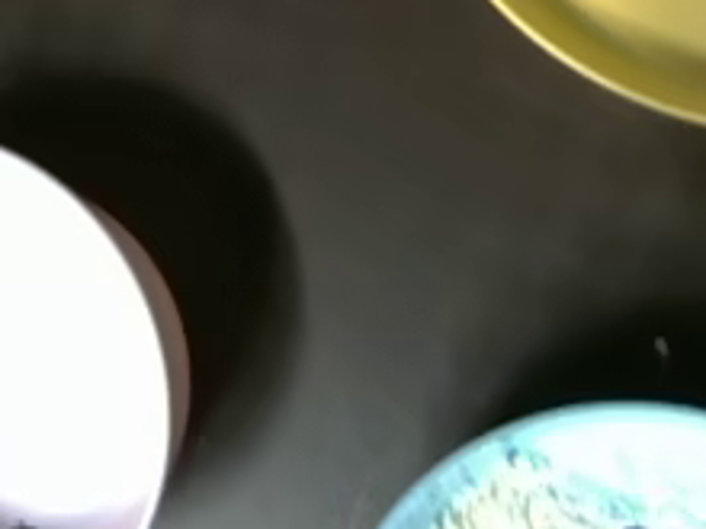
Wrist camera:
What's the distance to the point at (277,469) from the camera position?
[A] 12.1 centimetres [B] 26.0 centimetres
B

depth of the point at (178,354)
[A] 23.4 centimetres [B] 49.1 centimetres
A

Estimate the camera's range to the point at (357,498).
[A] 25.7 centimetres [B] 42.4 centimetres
A

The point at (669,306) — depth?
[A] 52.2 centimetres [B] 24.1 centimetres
B

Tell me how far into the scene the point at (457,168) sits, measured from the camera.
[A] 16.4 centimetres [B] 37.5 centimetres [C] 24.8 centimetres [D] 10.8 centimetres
C

